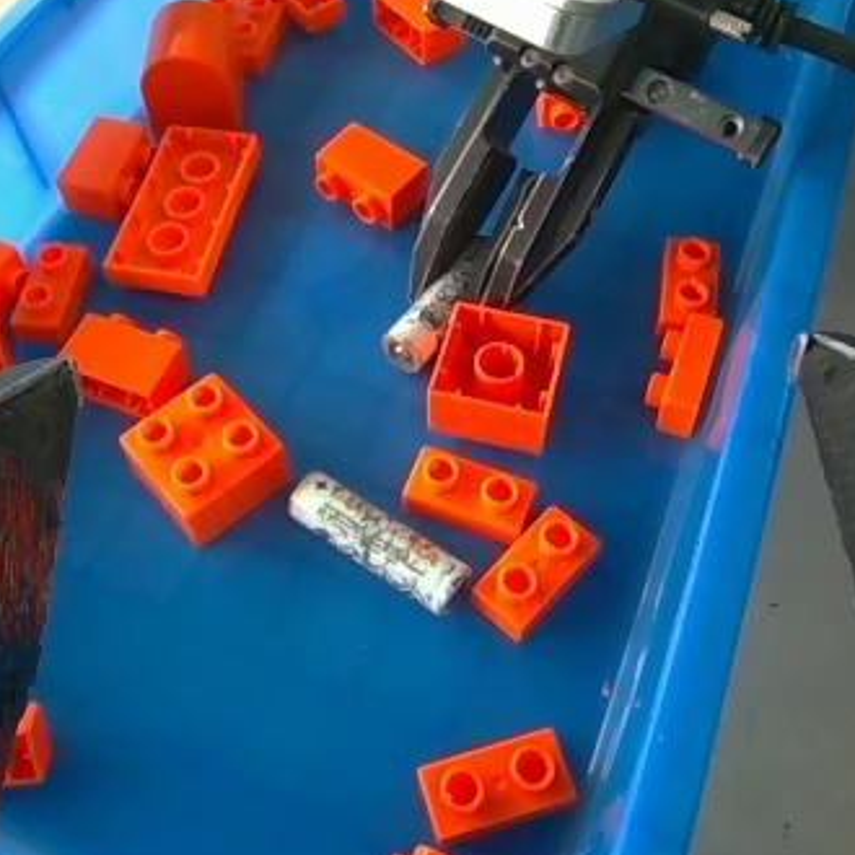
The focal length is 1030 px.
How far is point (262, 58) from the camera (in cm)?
34.6
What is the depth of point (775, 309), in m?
0.206
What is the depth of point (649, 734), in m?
0.163
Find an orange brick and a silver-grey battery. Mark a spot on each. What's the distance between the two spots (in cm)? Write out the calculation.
Orange brick: at (205, 457), depth ~ 25.0 cm
Silver-grey battery: at (356, 527), depth ~ 23.9 cm
Difference in the image plane ~ 3.9 cm
Depth difference = 25.0 - 23.9 = 1.1 cm
Total distance = sqrt(difference in the image plane**2 + depth difference**2) = sqrt(3.9**2 + 1.1**2) = 4.1 cm
